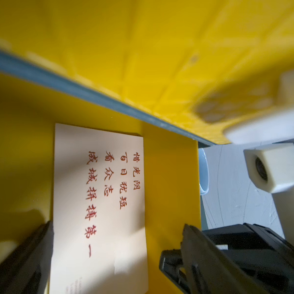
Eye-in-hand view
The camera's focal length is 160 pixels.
* **the postcards at pixel column 100, row 188 ↔ the surface at column 93, row 268 distance:** 50 mm
* **the postcards at pixel column 100, row 188 depth value:** 120 mm
* **camera range to the surface at column 282, row 188:** 125 mm
* **3D dist the surface at column 126, row 277 to the surface at column 97, row 245:** 44 mm
* **the surface at column 97, row 245 camera depth:** 115 mm
